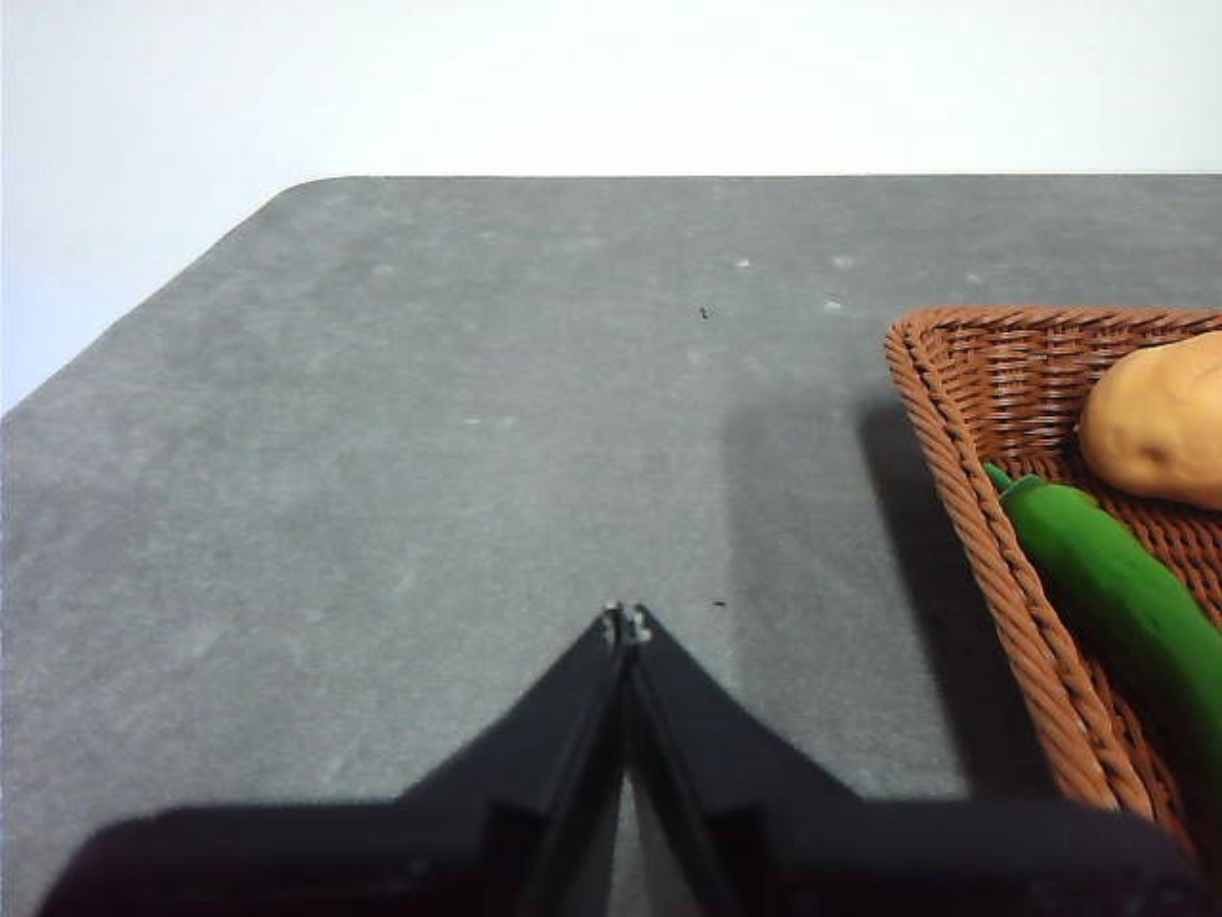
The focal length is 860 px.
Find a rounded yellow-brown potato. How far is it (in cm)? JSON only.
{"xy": [1158, 423], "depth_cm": 30.5}
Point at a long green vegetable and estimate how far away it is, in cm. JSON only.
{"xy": [1125, 612], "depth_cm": 25.3}
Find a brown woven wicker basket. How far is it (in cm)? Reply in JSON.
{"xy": [991, 537], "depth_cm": 23.8}
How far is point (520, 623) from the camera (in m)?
0.30
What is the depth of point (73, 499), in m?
0.36
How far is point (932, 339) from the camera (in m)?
0.35
